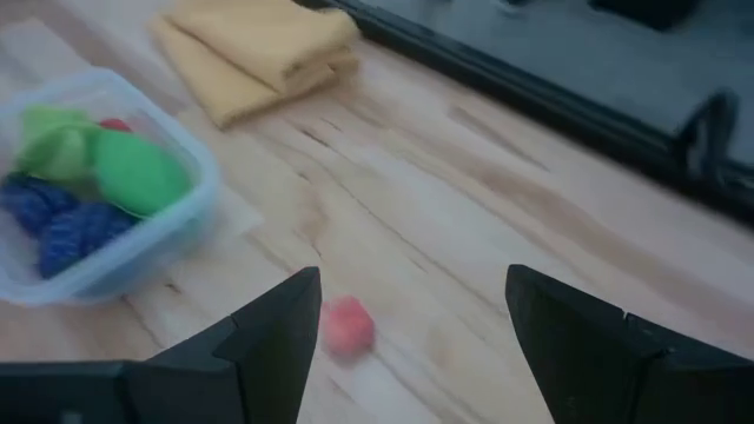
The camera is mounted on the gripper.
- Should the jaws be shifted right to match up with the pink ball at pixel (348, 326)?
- No.
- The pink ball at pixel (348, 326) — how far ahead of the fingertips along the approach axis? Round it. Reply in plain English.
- Along where the gripper points, the separation between its tips and the pink ball at pixel (348, 326) is 7 cm.
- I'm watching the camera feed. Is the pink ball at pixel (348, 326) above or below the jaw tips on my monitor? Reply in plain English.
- The pink ball at pixel (348, 326) appears below the jaw tips in the frame.
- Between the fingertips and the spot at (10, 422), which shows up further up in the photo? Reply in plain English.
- In the photo, the fingertips appear further up.
